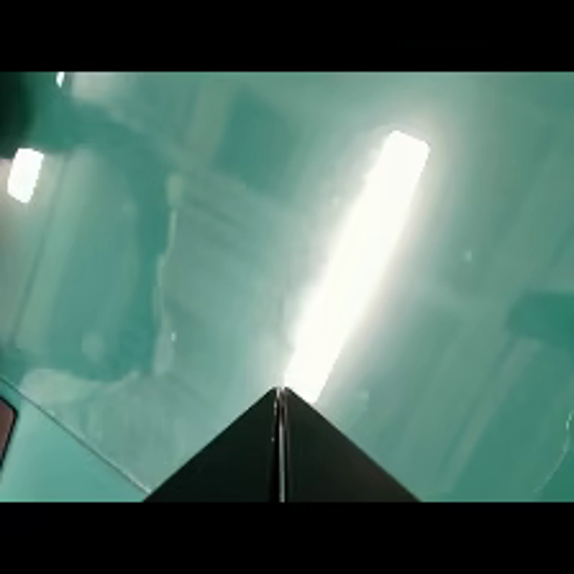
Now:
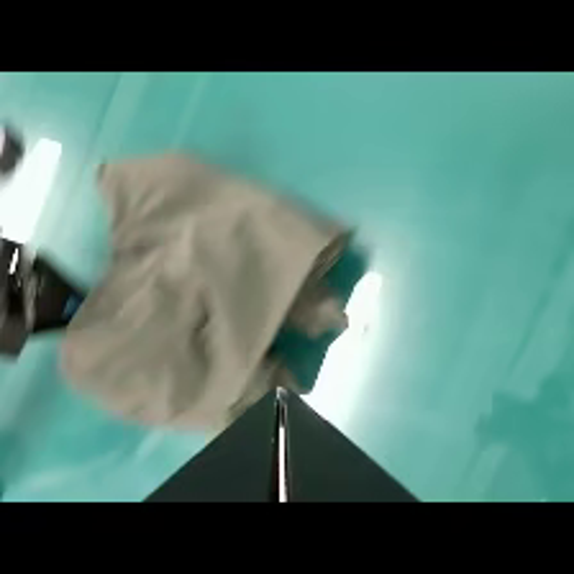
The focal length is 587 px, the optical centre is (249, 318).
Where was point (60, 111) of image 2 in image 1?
out of view
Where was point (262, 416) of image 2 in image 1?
on the gripper
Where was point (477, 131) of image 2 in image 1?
out of view
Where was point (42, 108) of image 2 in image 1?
out of view
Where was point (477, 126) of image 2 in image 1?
out of view
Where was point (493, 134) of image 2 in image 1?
out of view
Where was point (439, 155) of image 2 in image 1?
out of view
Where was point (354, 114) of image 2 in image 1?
out of view
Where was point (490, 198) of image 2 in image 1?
out of view
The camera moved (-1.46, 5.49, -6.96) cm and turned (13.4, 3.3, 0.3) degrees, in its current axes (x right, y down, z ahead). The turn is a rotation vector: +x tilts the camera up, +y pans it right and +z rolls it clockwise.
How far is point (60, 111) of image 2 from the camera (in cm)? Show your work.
In image 1: out of view, so can't triangulate
Depth by eye ~ 65.6 cm
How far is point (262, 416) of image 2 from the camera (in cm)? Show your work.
In image 1: it moves with the camera, so can't triangulate
Depth by eye ~ 14.5 cm
